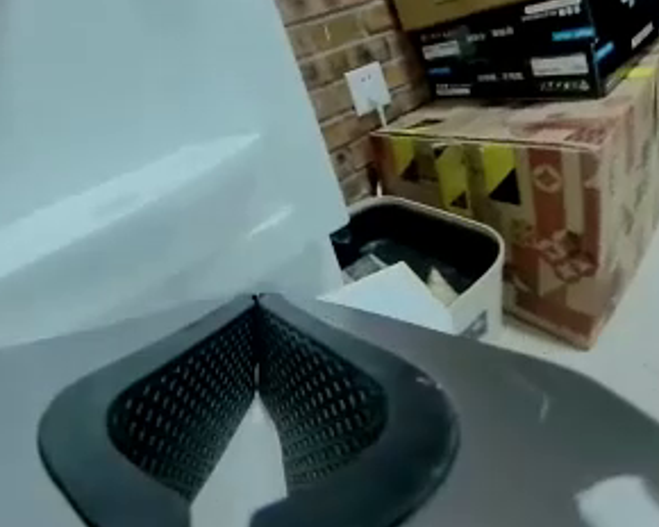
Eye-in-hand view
Query: Which is further into the scene, the small white bin at (435, 246) or point (242, 123)? Answer in a sentence.
Result: The small white bin at (435, 246) is further away.
Query: If I'm looking through this camera, how far away is point (462, 71), in centimetres? Answer in a sentence.
Result: I'd say 58.4 cm.
Query: Depth estimate for point (282, 5), please. [centimetres] Answer in a sentence.
Result: It's 47.5 cm away.
Query: Work out how far point (251, 328) is from the camera's viewpoint. [centimetres] Answer in a sentence.
Result: That's 11.3 cm.
Query: Point (439, 48) further away than point (282, 87)? Answer yes or no.
Result: yes
Query: What is the direct line distance between the small white bin at (435, 246) and point (242, 123), in centimetres? Tell me briefly.
Result: Looks like 42.6 cm.
